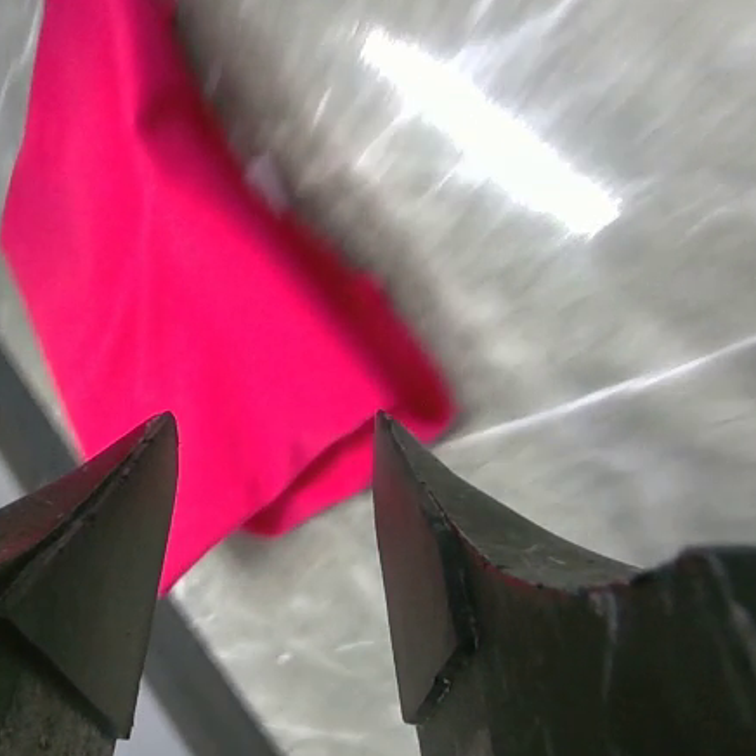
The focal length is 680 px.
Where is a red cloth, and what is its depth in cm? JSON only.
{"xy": [184, 299], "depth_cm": 27.1}
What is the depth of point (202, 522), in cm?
31.1
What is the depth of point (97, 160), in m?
0.291
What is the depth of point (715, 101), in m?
0.158
